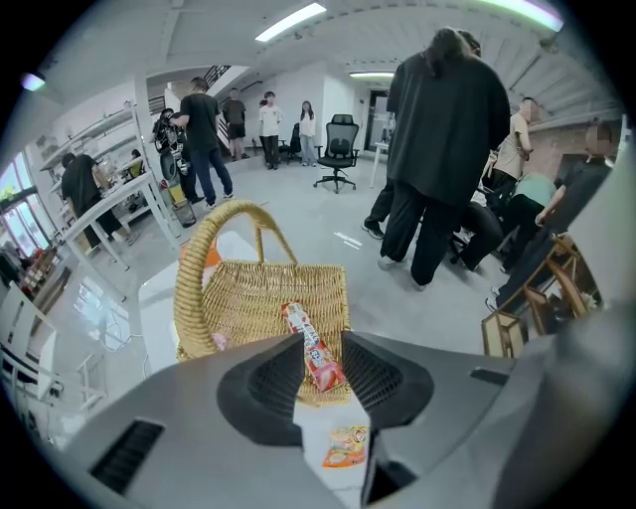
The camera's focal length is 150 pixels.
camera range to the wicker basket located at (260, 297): 20cm
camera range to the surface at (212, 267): 47cm
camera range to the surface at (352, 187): 234cm
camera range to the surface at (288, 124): 323cm
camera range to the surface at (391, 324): 81cm
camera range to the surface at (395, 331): 78cm
